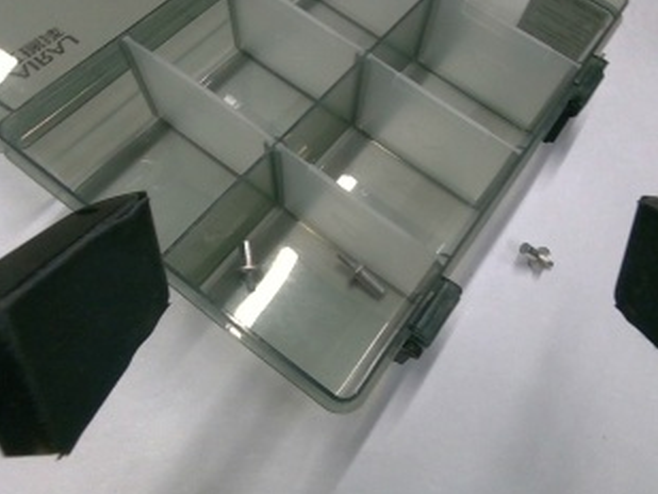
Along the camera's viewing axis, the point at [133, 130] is 190 mm out.
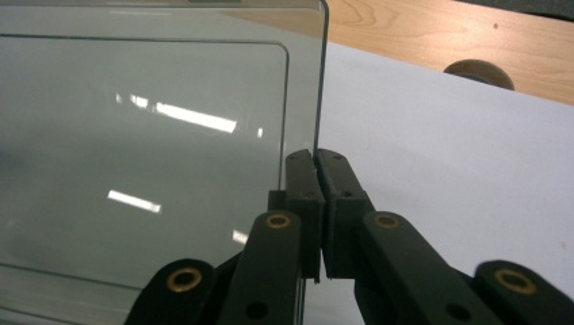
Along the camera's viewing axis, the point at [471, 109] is 185 mm out.
